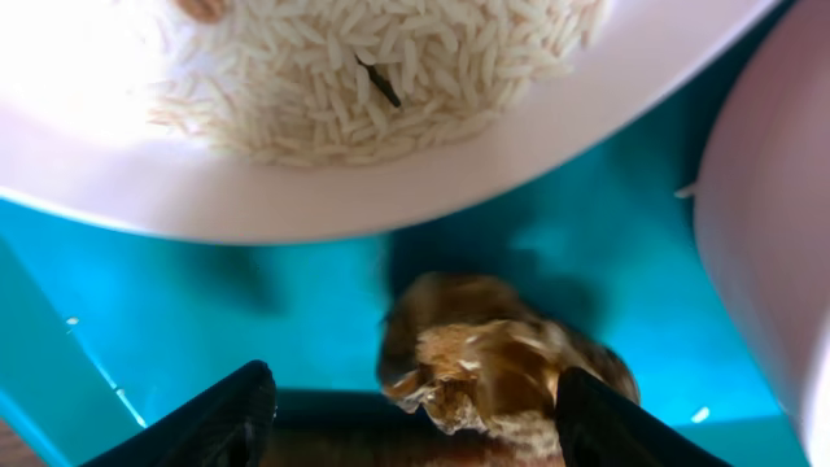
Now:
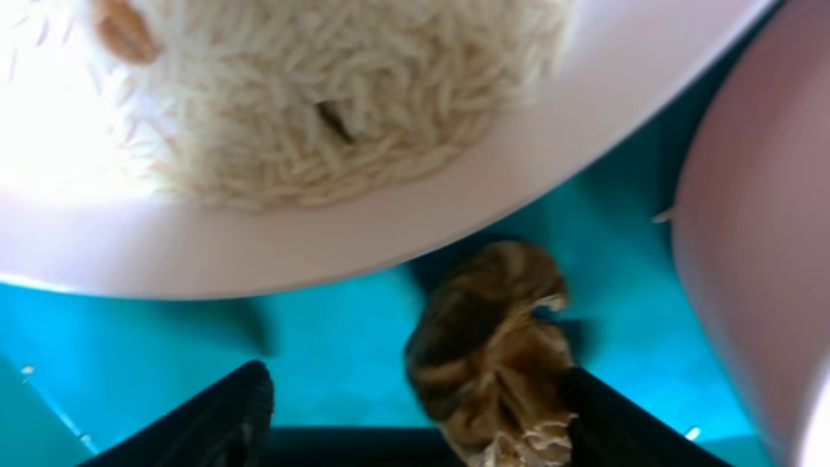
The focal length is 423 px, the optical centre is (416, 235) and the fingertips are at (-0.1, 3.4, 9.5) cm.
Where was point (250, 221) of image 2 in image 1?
[299, 177]
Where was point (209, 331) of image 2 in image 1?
[228, 287]
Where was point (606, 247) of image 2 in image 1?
[626, 217]
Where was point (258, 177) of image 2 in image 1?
[308, 136]
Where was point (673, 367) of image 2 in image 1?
[689, 342]
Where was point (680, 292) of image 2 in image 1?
[699, 266]
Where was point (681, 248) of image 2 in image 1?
[702, 224]
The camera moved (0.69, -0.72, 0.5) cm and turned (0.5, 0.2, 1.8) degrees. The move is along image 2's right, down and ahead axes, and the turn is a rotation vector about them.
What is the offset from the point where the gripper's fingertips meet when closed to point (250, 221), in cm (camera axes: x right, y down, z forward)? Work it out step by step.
Match in image 1: (299, 177)
Lens distortion: small
With the camera's turn undone = (299, 177) rotated by (-0.5, -0.2, -1.8) degrees = (296, 184)
Disparity in x = 296 - 250 = 46 px
Pixels from centre = 296 - 416 = -120 px
Depth = (focal length * move right - pixels from centre * move ahead) / disparity = (423 * 0.69 - (-120) * 0.5) / 46 = (291.87 - (-60)) / 46 = 351.87 / 46 = 7.6 cm
Right of the camera = (x - centre x) * depth / focal length = (250 - 416) * 7.6 / 423 = -3.0 cm
Down from the camera = (y - centre y) * depth / focal length = (221 - 235) * 7.6 / 423 = -0.3 cm
Offset = (right, down, depth) - fingertips = (-3.0, -0.3, 7.6) - (-0.1, 3.4, 9.5) = (-2.9, -3.7, -1.9) cm
Between the fingers? no
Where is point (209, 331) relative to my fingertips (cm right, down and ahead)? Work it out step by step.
Match in image 1: (228, 287)
Lens distortion: small
With the camera's turn undone = (228, 287) rotated by (-0.5, -0.2, -1.8) degrees = (228, 297)
Disparity in y = 297 - 331 = -34 px
Pixels from centre = 297 - 235 = 62 px
Depth = (focal length * move down - pixels from centre * move ahead) / disparity = (423 * (-0.72) - 62 * 0.5) / (-34) = (-304.56 - 31) / (-34) = -335.56 / (-34) = 9.9 cm
Right of the camera = (x - centre x) * depth / focal length = (209 - 416) * 9.9 / 423 = -4.8 cm
Down from the camera = (y - centre y) * depth / focal length = (331 - 235) * 9.9 / 423 = 2.2 cm
Offset = (right, down, depth) - fingertips = (-4.8, 2.2, 9.9) - (-0.1, 3.4, 9.5) = (-4.7, -1.2, 0.4) cm
Between the fingers? maybe
